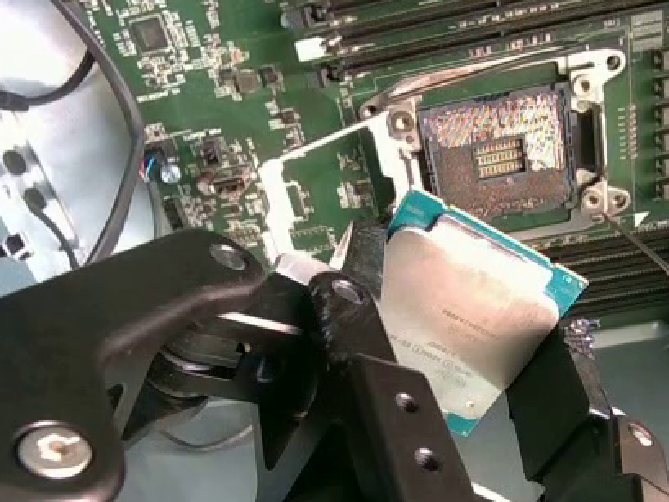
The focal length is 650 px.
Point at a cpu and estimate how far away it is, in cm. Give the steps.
Position in the image: (476, 301)
Opposite edges: (384, 248), (527, 361)
Span in pixels = sqrt((527 - 384)^2 + (361 - 248)^2) = 182 px
True span: about 4.2 cm
Depth = focal length * true span / span in pixels = 650 * 4.2 / 182 = 15.0 cm
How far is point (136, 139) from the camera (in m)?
0.244
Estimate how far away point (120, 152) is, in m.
0.271
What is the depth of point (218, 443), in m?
0.292
